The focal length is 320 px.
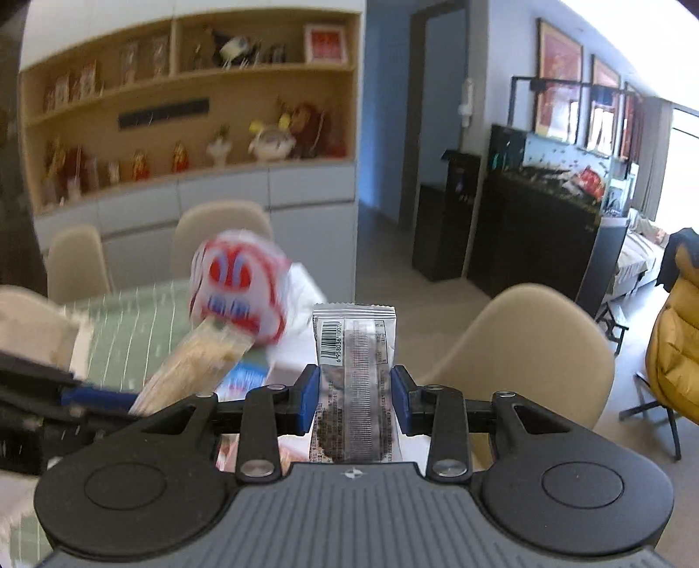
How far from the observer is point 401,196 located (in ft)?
10.818

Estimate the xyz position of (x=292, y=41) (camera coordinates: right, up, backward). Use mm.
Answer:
(-303, 1279, -1258)

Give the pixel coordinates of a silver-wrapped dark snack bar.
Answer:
[355,380]

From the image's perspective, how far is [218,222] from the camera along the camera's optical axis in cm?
108.9

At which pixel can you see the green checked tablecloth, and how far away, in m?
(131, 332), 0.618 m

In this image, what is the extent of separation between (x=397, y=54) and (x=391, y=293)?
238.8cm

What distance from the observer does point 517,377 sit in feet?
2.016

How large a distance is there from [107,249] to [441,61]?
2962mm

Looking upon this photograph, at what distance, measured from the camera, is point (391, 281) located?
2505 millimetres

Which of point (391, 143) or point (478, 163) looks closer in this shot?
point (478, 163)

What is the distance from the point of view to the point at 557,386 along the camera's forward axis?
52.3cm

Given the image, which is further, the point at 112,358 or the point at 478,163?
the point at 478,163

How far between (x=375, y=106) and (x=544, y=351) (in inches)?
119.14

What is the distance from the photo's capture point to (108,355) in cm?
54.9

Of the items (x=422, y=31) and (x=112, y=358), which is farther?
(x=422, y=31)

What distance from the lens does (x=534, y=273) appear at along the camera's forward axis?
1887mm

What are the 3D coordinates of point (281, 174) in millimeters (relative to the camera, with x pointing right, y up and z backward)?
(-331, 557, -1404)

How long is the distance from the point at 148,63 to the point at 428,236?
7.331 feet

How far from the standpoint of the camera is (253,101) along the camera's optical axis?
1.403 m
